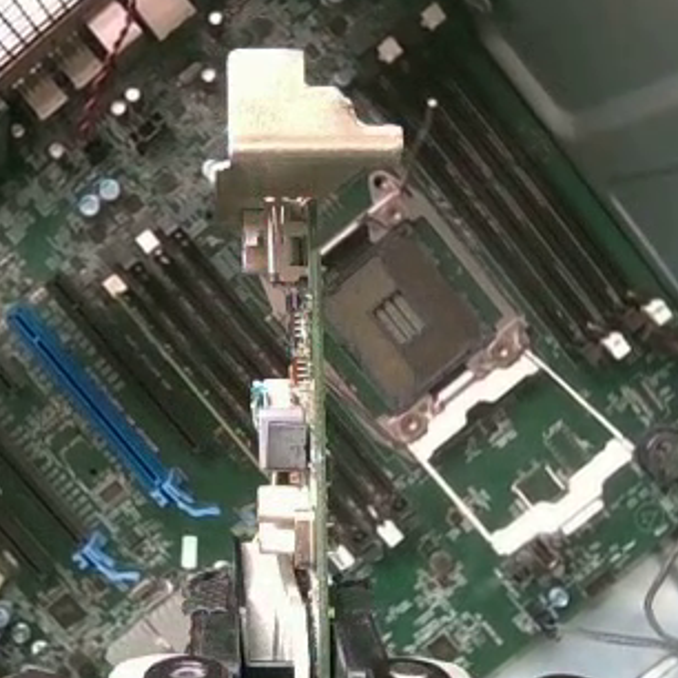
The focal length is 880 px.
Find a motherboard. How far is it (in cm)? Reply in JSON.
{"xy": [52, 371], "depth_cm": 34.9}
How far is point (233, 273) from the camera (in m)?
0.347
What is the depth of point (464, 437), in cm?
35.6
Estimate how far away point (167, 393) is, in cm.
34.9
